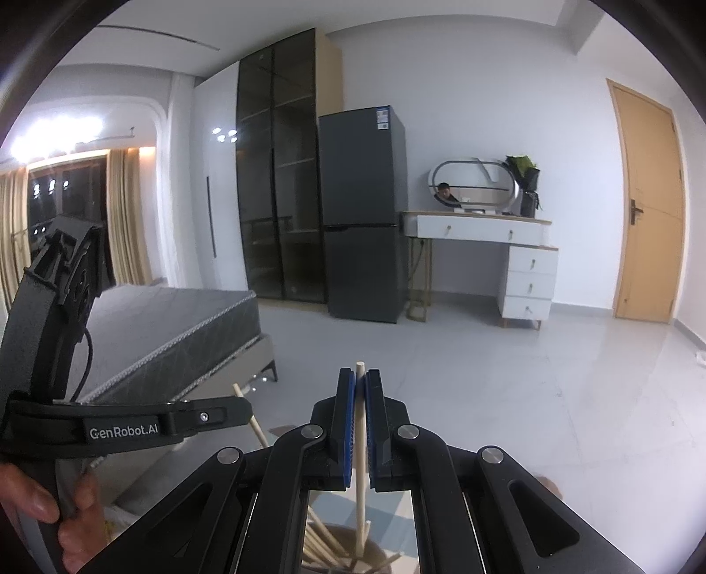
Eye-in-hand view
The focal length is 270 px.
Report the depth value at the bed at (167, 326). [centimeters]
80.4 cm.
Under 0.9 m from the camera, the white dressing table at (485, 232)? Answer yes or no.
No.
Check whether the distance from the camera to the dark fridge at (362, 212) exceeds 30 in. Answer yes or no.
Yes.
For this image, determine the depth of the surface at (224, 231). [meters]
2.126 m.
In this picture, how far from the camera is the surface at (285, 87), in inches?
58.6 in.
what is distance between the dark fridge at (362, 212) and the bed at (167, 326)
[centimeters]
123.2 cm.
